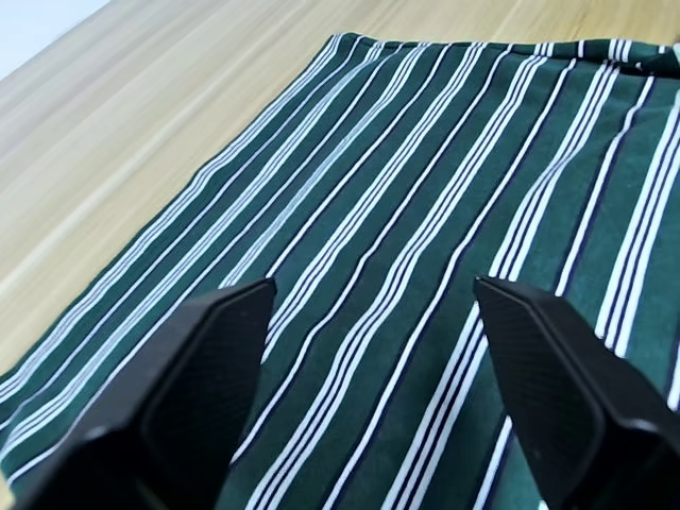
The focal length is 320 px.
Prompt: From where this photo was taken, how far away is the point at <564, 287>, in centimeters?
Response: 11.8

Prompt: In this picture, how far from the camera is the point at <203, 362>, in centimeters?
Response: 6.0

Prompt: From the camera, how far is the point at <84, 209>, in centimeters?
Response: 23.1

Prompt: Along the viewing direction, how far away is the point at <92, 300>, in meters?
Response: 0.183

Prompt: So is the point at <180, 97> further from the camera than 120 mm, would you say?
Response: yes

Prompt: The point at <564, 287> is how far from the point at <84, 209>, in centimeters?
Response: 29.6

